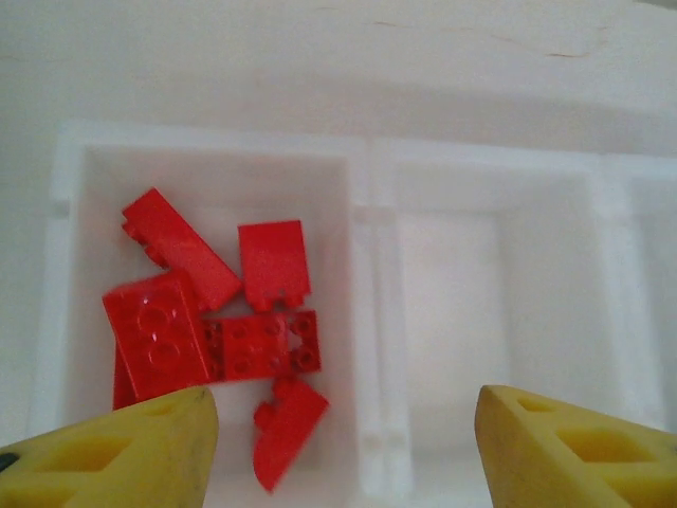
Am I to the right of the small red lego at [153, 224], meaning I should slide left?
Yes
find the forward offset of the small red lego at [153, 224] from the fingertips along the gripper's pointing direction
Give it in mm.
About 109 millimetres
